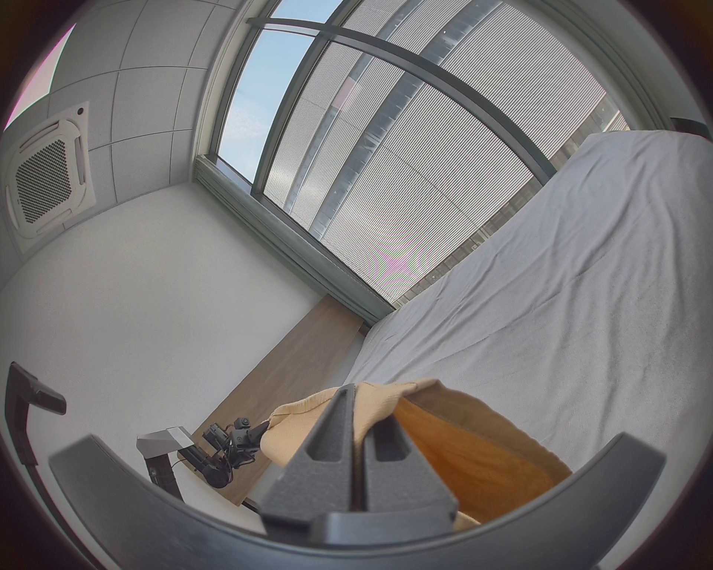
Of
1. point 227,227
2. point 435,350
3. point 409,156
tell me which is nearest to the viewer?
point 435,350

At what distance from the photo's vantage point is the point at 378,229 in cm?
133.4

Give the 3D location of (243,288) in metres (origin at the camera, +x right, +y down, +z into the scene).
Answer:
(-0.847, 0.020, 1.313)

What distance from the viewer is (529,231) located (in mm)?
587

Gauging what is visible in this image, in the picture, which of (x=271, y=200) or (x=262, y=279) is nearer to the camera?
(x=262, y=279)

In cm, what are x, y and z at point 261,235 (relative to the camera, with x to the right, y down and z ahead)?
(-83.3, -44.2, 155.9)

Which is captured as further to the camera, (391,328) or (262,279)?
(262,279)

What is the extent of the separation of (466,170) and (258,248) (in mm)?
1712

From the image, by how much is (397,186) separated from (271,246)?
3.743ft

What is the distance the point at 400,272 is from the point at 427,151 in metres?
0.83

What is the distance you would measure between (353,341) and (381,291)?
45.9 centimetres

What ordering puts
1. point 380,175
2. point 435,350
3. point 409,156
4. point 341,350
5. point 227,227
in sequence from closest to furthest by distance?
point 435,350 < point 409,156 < point 380,175 < point 341,350 < point 227,227

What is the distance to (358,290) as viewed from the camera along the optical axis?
4.870 feet

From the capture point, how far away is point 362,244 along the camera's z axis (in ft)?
4.74

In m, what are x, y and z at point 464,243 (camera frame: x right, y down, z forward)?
(0.688, -0.270, 1.120)

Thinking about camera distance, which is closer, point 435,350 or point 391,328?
point 435,350

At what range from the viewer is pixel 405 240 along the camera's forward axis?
1.28 m

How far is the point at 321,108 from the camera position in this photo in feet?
3.44

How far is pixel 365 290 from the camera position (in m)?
1.48

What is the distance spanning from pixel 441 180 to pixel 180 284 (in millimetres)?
1840

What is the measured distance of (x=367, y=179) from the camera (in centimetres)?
119.4

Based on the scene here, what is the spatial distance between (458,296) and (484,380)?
0.47 metres

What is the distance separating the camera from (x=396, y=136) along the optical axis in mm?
984
